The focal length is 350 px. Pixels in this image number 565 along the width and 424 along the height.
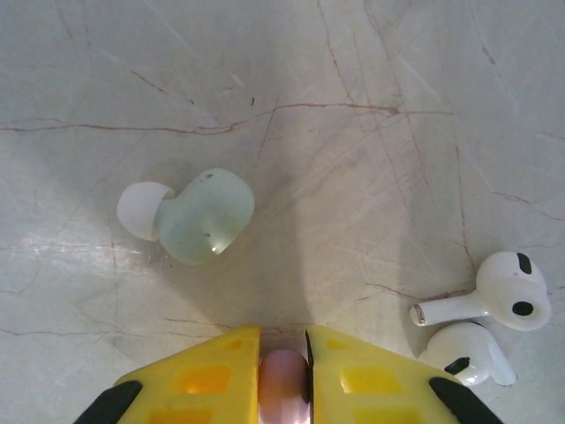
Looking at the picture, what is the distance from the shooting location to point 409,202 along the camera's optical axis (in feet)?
0.28

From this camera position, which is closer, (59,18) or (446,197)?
(59,18)

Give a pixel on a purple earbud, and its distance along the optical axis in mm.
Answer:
[284, 379], 84 mm

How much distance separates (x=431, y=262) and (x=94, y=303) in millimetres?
87

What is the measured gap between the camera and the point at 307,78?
7.3 cm

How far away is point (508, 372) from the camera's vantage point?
0.10 meters

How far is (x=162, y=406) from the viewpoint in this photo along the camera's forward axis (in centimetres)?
5.7

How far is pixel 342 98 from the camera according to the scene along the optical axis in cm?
7.5

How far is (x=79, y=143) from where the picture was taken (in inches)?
2.83

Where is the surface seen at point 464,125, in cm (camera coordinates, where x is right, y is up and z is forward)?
(4.3, 2.0, 8.0)

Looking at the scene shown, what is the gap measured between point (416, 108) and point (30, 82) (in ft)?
0.26

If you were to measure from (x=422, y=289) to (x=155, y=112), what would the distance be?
81 millimetres

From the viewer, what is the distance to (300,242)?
8.6cm

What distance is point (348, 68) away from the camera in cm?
7.3

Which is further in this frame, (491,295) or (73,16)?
(491,295)

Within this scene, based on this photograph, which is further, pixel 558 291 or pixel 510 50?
pixel 558 291

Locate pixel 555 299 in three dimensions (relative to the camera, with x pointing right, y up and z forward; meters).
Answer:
(0.082, -0.026, 0.102)

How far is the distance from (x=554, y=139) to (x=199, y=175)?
3.35 inches
